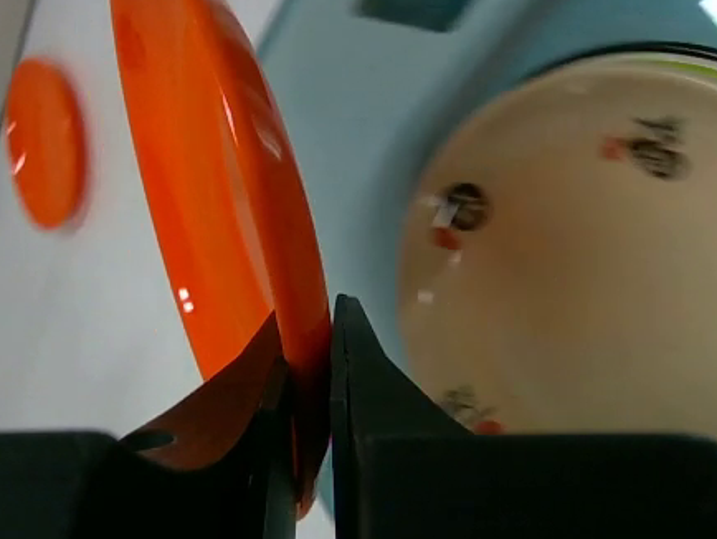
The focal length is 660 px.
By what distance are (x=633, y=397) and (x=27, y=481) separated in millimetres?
199

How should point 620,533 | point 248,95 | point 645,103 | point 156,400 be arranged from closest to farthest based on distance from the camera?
point 620,533, point 248,95, point 645,103, point 156,400

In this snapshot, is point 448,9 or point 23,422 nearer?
point 448,9

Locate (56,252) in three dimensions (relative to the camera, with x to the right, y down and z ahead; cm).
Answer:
(-28.4, -1.6, 60.8)

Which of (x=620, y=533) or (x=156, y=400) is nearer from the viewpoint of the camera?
(x=620, y=533)

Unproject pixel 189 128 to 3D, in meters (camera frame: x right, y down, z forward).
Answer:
(-0.053, -0.044, 0.202)

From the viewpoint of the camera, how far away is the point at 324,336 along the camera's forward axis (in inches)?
4.40

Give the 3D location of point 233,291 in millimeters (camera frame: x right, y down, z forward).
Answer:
(-40, 7, 208)

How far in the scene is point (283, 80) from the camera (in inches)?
8.79

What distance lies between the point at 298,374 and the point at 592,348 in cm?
13.6

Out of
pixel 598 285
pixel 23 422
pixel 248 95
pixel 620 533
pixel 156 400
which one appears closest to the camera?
pixel 620 533

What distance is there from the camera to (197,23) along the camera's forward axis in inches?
4.40

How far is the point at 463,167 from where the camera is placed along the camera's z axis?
226mm

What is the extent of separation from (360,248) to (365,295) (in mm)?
23

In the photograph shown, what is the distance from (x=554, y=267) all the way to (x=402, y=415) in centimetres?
14.5

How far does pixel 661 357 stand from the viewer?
7.68 inches

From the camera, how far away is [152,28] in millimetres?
189

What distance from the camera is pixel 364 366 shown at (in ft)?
0.333

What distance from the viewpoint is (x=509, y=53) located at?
0.244 m

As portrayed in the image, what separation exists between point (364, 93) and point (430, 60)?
4.1 centimetres

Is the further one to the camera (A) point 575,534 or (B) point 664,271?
(B) point 664,271

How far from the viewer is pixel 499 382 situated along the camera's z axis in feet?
0.763

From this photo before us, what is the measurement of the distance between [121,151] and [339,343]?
42.1 centimetres
